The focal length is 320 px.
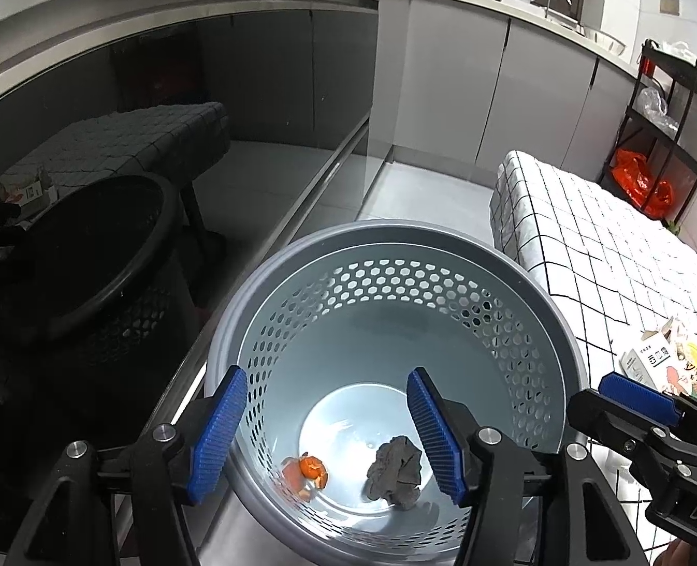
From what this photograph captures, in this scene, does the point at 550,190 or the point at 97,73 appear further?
the point at 550,190

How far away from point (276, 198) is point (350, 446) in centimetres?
31.7

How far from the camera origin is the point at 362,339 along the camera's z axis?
35.3 centimetres

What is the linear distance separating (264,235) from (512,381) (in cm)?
30.4

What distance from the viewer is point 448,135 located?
1.120m

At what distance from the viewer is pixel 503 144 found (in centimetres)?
106.0

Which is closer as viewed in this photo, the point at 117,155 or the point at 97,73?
the point at 97,73

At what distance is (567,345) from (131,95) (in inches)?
13.15

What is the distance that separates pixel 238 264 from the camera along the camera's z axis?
31.9cm

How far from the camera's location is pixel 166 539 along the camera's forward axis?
1.53 inches

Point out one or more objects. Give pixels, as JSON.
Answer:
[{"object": "black shelf rack", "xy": [663, 120]}, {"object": "red plastic bag", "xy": [641, 183]}]

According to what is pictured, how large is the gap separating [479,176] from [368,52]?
84.6 cm

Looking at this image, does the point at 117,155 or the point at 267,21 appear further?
the point at 267,21

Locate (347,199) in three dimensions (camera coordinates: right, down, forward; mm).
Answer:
(-2, -188, 705)

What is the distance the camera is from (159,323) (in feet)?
0.713

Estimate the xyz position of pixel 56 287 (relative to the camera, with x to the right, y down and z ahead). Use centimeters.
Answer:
(-16.2, 0.1, 12.1)

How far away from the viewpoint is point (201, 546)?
0.372 metres

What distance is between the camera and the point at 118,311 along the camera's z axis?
17.2cm
